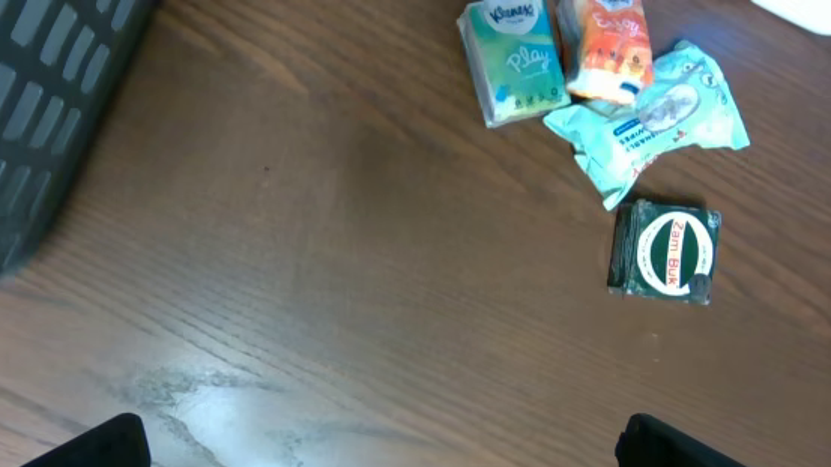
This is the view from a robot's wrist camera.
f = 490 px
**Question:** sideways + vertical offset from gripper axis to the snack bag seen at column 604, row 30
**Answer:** right by 13.6cm, up by 7.4cm

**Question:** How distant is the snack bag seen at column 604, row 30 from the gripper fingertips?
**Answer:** around 30.0cm

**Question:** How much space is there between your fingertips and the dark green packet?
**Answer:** around 30.4cm

